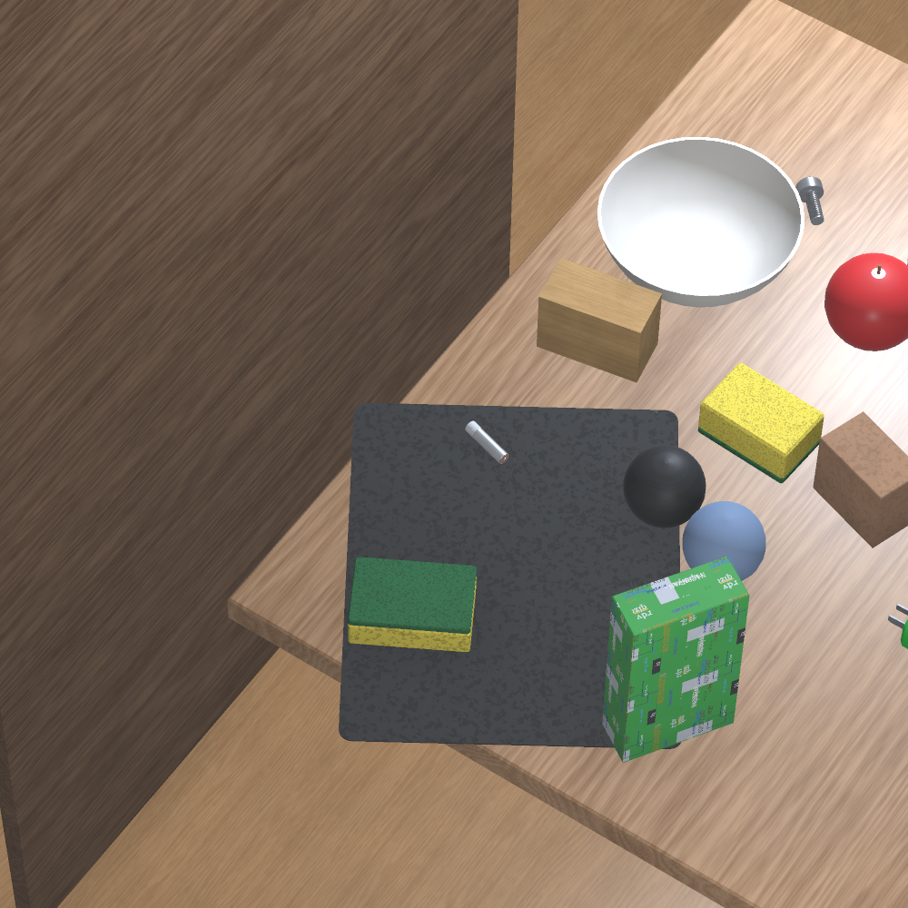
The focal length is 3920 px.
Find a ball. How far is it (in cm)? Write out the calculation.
Location: (664, 486)
Endpoints: (635, 515), (693, 456)
Apparent span = √((693 - 635)² + (515 - 456)²) = 83 px
Real span ≈ 6.6 cm
Distance from the camera = focal length · real span / apparent span = 3920 · 6.6 / 83 = 311.7 cm
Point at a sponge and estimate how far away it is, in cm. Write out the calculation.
Location: (412, 604)
Endpoints: (351, 599), (473, 609)
Apparent span = √((473 - 351)² + (609 - 599)²) = 122 px
Real span ≈ 9.6 cm
Distance from the camera = focal length · real span / apparent span = 3920 · 9.6 / 122 = 308.5 cm
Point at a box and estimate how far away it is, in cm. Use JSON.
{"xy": [863, 478], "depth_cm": 311.3}
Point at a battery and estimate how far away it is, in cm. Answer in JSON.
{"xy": [487, 442], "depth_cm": 320.2}
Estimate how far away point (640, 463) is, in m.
3.130
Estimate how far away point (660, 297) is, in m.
3.226
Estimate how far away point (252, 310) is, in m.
3.567
